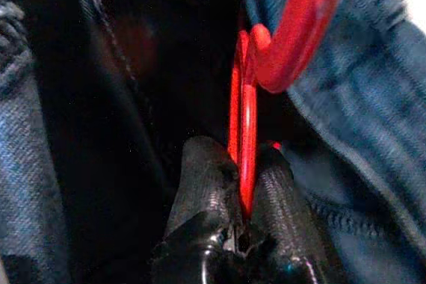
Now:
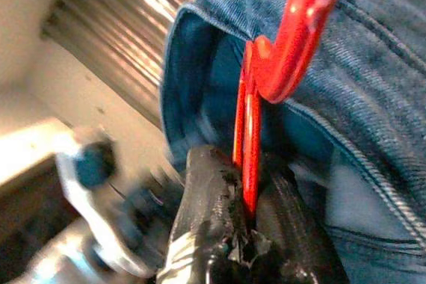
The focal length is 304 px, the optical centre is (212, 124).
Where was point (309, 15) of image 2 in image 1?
on the gripper
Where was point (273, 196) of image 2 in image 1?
on the gripper
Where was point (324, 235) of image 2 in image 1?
on the gripper
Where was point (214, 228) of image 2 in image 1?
on the gripper
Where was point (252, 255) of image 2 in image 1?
on the gripper
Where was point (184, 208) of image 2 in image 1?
on the gripper
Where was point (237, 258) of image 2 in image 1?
on the gripper
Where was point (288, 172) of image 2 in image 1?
on the gripper
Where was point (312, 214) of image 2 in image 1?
on the gripper
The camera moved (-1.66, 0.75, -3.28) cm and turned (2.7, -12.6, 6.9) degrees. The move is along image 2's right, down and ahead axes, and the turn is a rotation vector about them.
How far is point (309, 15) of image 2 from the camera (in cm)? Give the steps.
Match in image 1: it moves with the camera, so can't triangulate
Depth ≈ 5.1 cm
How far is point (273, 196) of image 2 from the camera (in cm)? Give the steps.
Match in image 1: it moves with the camera, so can't triangulate
Depth ≈ 6.7 cm
